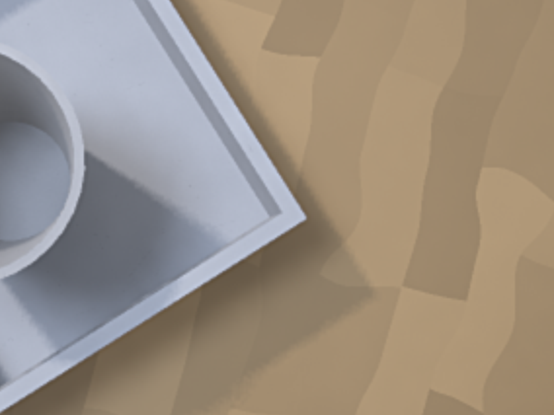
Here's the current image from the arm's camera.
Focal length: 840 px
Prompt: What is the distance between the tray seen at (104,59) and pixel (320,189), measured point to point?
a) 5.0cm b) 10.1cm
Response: b) 10.1cm

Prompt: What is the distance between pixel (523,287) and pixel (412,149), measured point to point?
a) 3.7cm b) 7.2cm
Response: b) 7.2cm

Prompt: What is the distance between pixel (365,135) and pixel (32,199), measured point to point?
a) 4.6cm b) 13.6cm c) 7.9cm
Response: b) 13.6cm

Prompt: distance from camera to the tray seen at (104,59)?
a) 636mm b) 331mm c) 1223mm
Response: b) 331mm

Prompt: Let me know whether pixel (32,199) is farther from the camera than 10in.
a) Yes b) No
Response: a) Yes

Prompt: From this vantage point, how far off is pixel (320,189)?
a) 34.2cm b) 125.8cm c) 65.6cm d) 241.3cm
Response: a) 34.2cm

